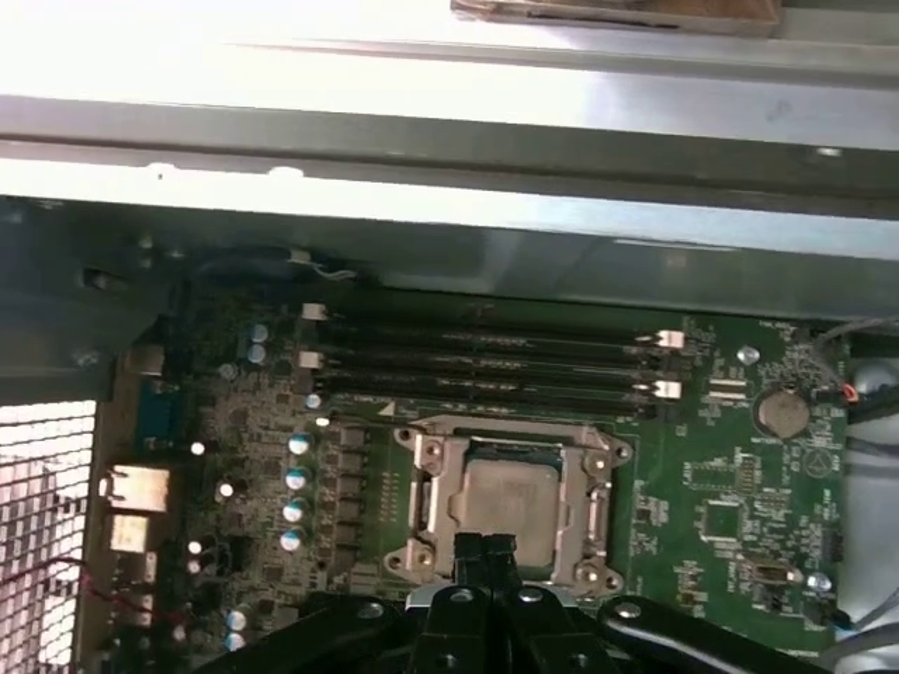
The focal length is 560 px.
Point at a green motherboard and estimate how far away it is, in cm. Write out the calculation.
Location: (382, 421)
Edge pixels: (207, 454), (840, 479)
Size in the image = sqrt((840 - 207)^2 + (479 - 454)^2) = 633 px
Actual size: about 27.6 cm
Distance from the camera = focal length * actual size / size in the image = 560 * 27.6 / 633 = 24.4 cm
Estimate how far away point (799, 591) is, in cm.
23.5
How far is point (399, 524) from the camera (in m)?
0.242
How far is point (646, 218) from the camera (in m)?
0.097
